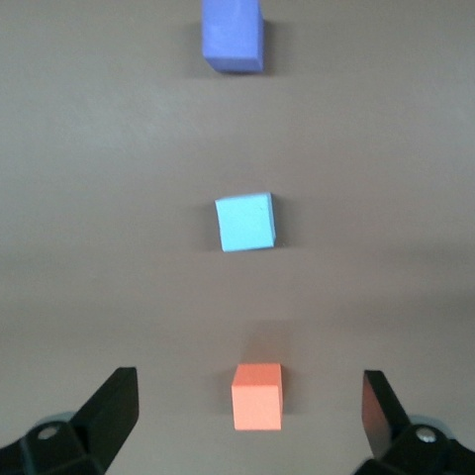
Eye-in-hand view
Question: Is the width of the orange block at pixel (255, 388) larger than 0.1 m?
Options: No | Yes
Answer: No

Question: Could you work out how the orange block at pixel (255, 388) must move to reach the blue block at pixel (232, 22), in terms of the camera's left/right, up/down and forward/back?
Options: 0.020 m to the left, 0.421 m up, 0.090 m back | 0.020 m to the left, 0.421 m down, 0.090 m back
Answer: 0.020 m to the left, 0.421 m up, 0.090 m back

